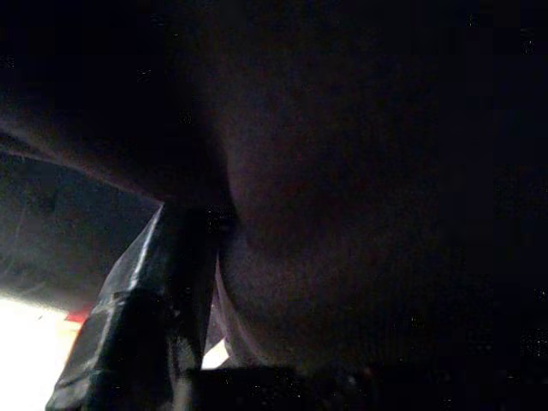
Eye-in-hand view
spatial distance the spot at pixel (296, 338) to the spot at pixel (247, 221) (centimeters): 2.6
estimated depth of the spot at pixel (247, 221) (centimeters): 6.8
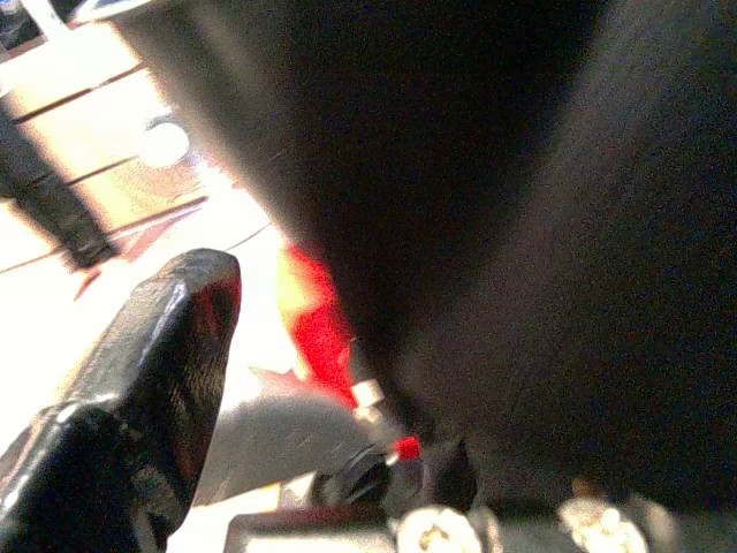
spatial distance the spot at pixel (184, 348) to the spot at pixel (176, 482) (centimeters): 1.9
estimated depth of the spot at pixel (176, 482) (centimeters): 6.6
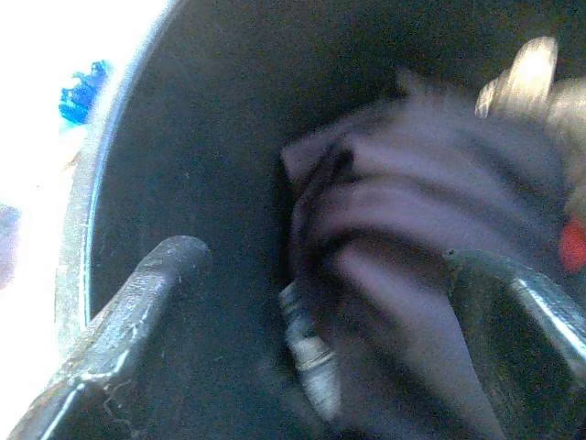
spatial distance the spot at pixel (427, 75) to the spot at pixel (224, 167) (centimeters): 14.7
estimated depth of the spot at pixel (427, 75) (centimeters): 24.4
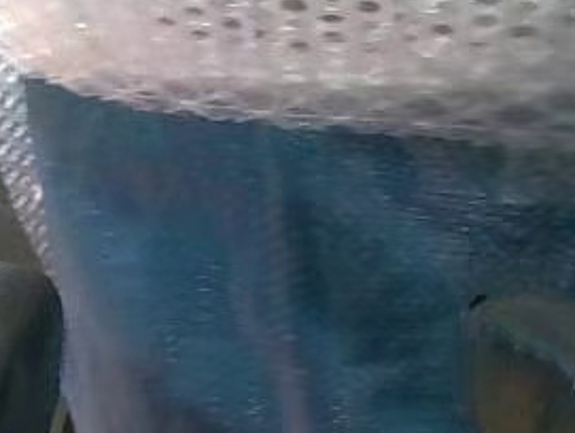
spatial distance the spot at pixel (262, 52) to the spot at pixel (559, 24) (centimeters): 5.7
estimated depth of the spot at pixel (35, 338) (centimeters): 8.2
